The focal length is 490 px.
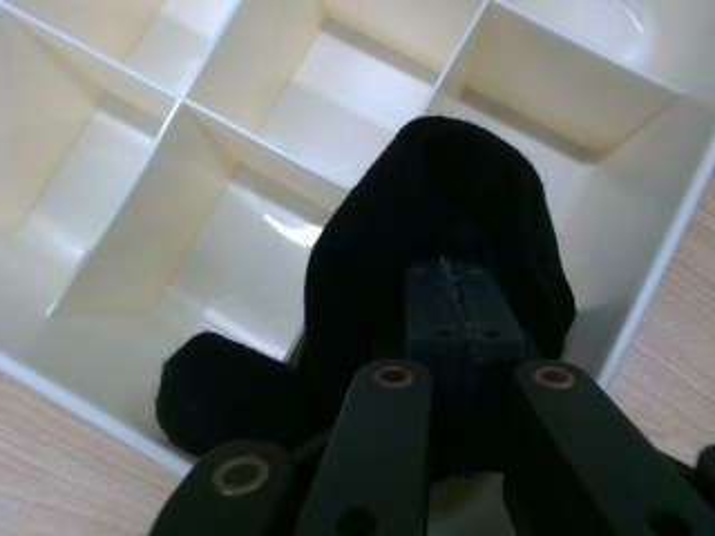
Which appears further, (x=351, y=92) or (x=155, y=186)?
(x=351, y=92)

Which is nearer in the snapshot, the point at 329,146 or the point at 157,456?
the point at 157,456

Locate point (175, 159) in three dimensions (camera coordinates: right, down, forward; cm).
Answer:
(-5.0, -3.0, 13.8)

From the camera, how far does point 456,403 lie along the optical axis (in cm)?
7.8

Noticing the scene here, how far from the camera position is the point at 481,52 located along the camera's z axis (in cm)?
14.8

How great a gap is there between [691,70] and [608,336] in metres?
0.089

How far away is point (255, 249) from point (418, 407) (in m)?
0.120

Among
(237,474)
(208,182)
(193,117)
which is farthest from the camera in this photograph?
(208,182)

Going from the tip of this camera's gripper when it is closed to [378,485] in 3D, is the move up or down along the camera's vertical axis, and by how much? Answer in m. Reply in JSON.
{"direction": "down", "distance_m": 0.017}

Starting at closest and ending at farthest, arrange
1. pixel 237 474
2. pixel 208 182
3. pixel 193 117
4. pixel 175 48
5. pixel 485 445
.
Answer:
pixel 237 474, pixel 485 445, pixel 193 117, pixel 208 182, pixel 175 48

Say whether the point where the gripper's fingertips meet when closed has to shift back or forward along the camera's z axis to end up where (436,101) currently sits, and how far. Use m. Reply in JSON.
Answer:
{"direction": "forward", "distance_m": 0.029}

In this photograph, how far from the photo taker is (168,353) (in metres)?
0.147

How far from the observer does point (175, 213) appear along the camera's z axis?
0.152 meters

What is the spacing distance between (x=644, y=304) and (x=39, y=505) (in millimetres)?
195

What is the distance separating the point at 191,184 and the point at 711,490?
5.71 inches

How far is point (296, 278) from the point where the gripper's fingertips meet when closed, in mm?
71

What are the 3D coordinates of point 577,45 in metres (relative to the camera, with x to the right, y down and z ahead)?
(0.058, -0.059, 0.123)

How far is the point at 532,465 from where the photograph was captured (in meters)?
0.064

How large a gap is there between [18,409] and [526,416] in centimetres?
17.9

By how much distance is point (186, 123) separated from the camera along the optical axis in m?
0.135

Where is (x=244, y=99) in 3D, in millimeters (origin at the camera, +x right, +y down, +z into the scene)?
(-35, -53, 157)

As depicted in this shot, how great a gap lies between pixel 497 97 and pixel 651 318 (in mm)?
94

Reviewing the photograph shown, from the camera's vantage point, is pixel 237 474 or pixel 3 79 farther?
pixel 3 79

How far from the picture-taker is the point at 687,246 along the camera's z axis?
16.0cm

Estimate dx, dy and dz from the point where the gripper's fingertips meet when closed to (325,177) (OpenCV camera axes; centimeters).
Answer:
(-2.7, -2.9, 1.3)

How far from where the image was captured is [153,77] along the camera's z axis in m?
0.183

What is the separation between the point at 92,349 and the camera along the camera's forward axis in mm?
121
